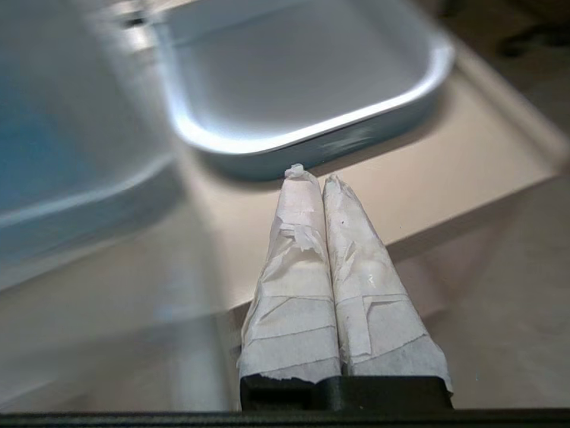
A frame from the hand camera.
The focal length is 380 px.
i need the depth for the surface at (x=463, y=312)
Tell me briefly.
I'd say 48.4 inches.
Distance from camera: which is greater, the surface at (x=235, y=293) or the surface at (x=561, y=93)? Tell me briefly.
Probably the surface at (x=561, y=93).
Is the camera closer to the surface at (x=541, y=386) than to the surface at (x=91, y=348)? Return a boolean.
False
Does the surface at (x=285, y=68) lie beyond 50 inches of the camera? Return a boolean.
False
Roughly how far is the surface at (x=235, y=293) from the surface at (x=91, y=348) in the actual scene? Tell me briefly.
I'd say 6.2 inches.
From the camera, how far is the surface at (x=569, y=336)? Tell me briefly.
The camera is 46.5 inches from the surface at (x=569, y=336).
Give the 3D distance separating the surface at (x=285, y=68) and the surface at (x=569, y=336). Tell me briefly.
It comes to 48.1 inches.
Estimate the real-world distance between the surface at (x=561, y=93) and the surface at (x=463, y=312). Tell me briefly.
Somewhere around 43.7 inches.
